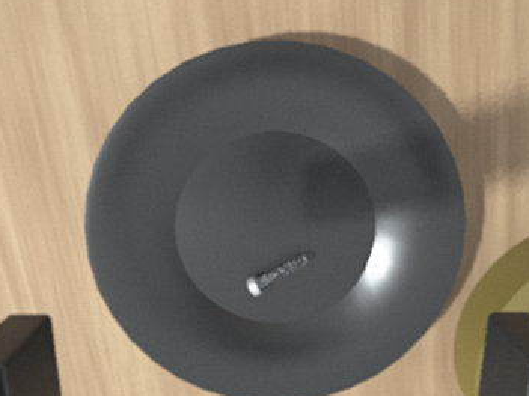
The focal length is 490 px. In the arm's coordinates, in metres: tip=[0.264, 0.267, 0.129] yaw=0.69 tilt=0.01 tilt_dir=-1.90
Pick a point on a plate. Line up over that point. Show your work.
Plate: pixel (264, 201)
Spot straight below the gripper: (273, 236)
Error right in the picture ≈ -0.004 m
Error up in the picture ≈ 0.015 m
Picture right, in the arm's axes = (cos(yaw), sin(yaw)) = (cos(0.69), sin(0.69)) = (0.771, 0.637)
Picture up, in the arm's axes = (-sin(yaw), cos(yaw)) = (-0.637, 0.771)
Move = error right × picture right + error up × picture up = -0.004 × (0.771, 0.637) + 0.015 × (-0.637, 0.771) = (-0.013, 0.009) m
Target = tip + move = (0.264, 0.267) + (-0.013, 0.009) = (0.251, 0.276) m
Distance to move = √((-0.013)² + 0.009²) = 0.016 m
Already lined up (within 0.02 m)? 0.016 < 0.02, so yes
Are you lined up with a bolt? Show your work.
Bolt: pixel (275, 274)
Spot straight below the gripper: (273, 236)
Error right in the picture ≈ 0.001 m
Error up in the picture ≈ -0.013 m
Picture right, in the arm's axes = (cos(yaw), sin(yaw)) = (cos(0.69), sin(0.69)) = (0.771, 0.637)
Picture up, in the arm's axes = (-sin(yaw), cos(yaw)) = (-0.637, 0.771)
Move = error right × picture right + error up × picture up = 0.001 × (0.771, 0.637) + (-0.013) × (-0.637, 0.771) = (0.009, -0.009) m
Target = tip + move = (0.264, 0.267) + (0.009, -0.009) = (0.273, 0.258) m
Distance to move = √(0.009² + (-0.009)²) = 0.013 m
Lined up (within 0.02 m)? 0.013 < 0.02, so yes
